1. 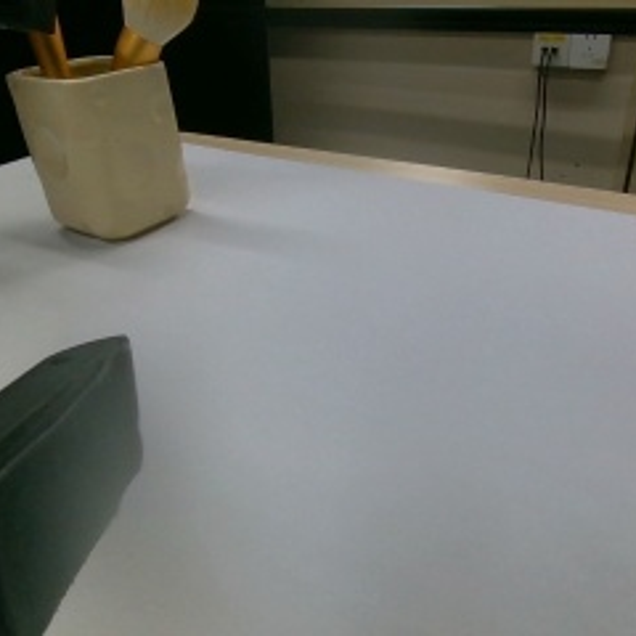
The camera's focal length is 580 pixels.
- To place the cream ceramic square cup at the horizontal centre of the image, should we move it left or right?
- Right.
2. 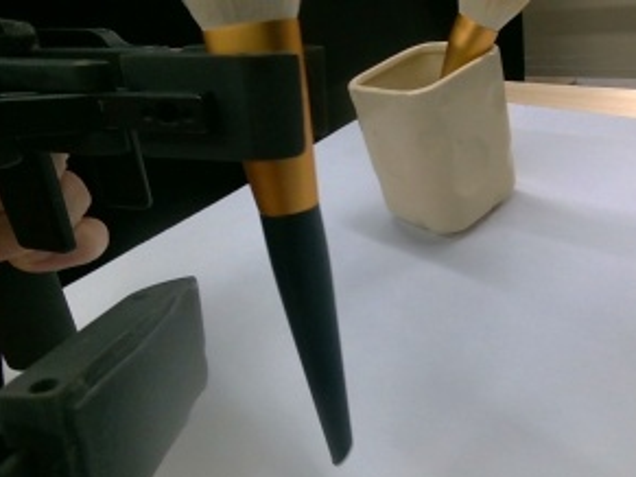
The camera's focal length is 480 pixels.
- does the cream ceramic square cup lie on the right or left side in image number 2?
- Right.
